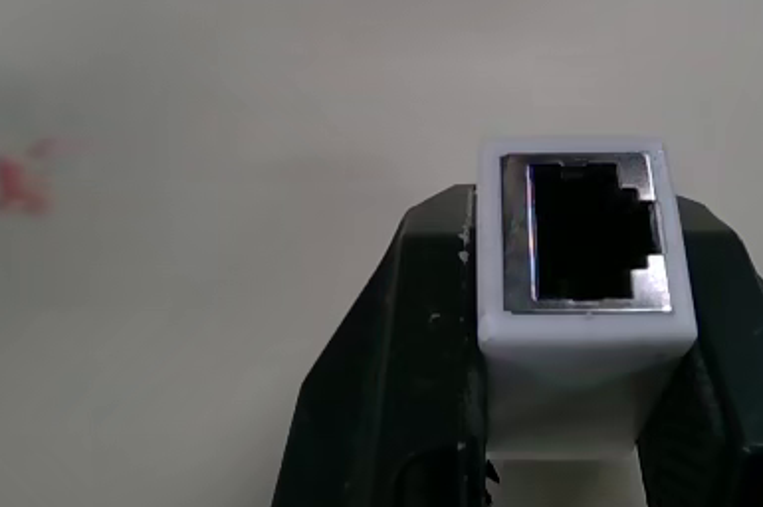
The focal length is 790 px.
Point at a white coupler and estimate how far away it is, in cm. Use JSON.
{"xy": [585, 347], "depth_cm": 6.6}
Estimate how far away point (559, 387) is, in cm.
7.2
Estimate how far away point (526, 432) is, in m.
0.080
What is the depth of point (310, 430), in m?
0.062
